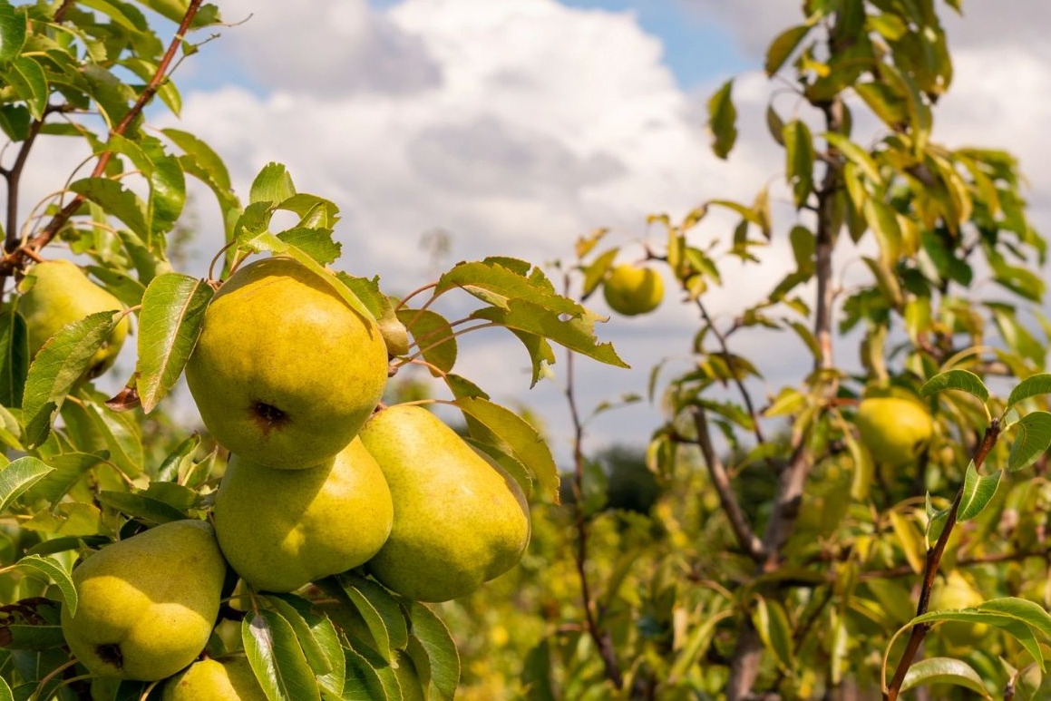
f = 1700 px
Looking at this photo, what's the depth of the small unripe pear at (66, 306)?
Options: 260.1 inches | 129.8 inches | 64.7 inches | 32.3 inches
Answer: 32.3 inches
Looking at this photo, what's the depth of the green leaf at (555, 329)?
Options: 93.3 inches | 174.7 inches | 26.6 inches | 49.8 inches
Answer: 26.6 inches
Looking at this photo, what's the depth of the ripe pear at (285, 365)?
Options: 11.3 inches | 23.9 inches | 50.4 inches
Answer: 23.9 inches
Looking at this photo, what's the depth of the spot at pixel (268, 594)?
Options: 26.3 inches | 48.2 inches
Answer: 26.3 inches
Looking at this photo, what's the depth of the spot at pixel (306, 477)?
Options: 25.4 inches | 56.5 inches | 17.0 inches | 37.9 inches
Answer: 25.4 inches
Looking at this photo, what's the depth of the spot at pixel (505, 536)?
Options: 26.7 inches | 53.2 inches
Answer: 26.7 inches
